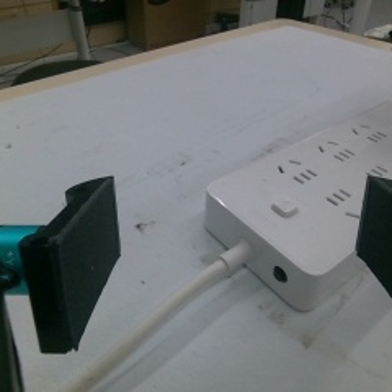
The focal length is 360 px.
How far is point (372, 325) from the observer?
175mm

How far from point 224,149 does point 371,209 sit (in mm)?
205

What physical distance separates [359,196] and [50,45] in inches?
72.53

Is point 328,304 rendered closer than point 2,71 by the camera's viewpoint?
Yes

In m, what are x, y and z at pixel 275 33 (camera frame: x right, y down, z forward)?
(0.131, -0.268, 0.578)

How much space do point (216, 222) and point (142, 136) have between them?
0.456 feet

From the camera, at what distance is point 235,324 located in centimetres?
17.6

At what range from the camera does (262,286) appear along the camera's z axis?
0.19m

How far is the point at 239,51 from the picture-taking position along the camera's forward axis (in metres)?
0.50

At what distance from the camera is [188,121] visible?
1.108ft

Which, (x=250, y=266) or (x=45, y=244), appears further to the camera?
(x=250, y=266)

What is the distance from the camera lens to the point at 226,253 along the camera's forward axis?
0.19 meters

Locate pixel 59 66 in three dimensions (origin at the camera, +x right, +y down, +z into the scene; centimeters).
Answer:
(-38.6, -36.9, 101.7)

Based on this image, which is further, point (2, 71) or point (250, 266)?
point (2, 71)

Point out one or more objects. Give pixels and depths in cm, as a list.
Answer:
- power strip (351,178): 22.1 cm

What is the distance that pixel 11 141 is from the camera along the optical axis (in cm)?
30.9

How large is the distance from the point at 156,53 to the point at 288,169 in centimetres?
34.3

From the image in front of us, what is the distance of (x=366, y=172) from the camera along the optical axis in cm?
22.7
